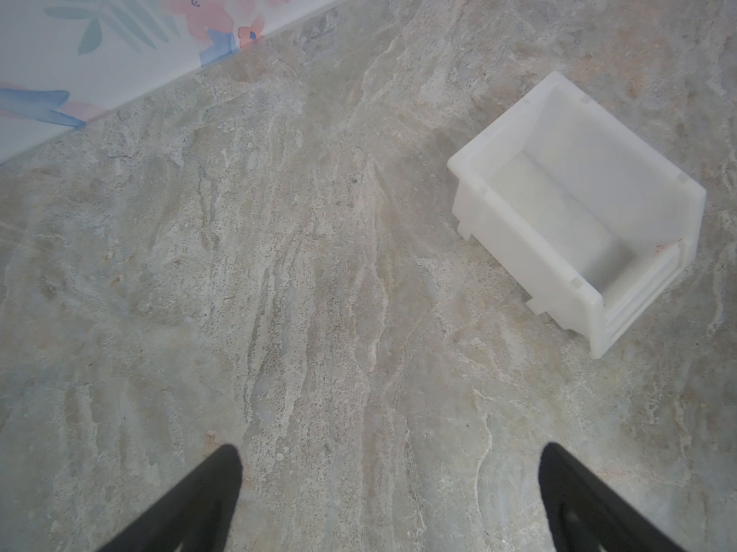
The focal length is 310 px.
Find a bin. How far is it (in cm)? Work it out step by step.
Position in the image: (520, 249)
Opposite edges: (491, 124), (661, 292)
Size in the image = √((661 − 491)² + (292 − 124)²) = 239 px
Actual size ≈ 18.3 cm
Distance = focal length × actual size ÷ size in the image = 310 × 18.3 ÷ 239 = 23.7 cm
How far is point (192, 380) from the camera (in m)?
0.280
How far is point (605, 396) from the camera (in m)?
0.253
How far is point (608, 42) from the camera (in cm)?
34.0
